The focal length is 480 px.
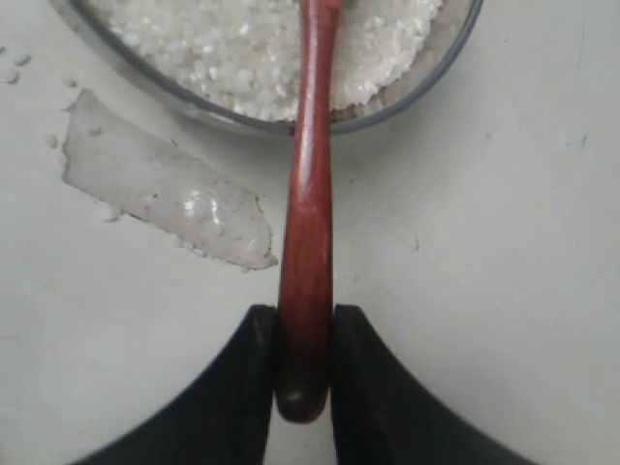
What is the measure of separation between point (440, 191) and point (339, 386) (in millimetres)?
157

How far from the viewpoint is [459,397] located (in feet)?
0.838

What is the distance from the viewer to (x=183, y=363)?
17.9 centimetres

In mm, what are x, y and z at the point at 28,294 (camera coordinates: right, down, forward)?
(-88, 26, 152)

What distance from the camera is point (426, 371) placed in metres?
0.242

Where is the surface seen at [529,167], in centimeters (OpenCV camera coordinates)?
(12.3, -2.6, 26.8)

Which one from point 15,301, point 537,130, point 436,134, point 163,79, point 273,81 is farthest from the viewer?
point 537,130

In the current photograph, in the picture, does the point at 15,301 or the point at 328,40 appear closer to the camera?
the point at 328,40

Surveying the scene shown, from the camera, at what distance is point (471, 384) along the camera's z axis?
10.21 inches

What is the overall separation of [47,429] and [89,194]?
3.10 inches

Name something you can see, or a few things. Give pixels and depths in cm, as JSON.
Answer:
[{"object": "reddish-brown spoon", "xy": [307, 212], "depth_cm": 11.1}]

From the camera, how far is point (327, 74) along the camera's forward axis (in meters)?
0.119

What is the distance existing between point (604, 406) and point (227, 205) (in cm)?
30.6

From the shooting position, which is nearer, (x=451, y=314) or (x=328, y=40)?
(x=328, y=40)

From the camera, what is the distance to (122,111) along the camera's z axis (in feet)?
0.527

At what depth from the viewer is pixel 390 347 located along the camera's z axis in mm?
229

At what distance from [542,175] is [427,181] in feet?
0.287

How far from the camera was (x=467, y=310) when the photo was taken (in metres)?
0.253
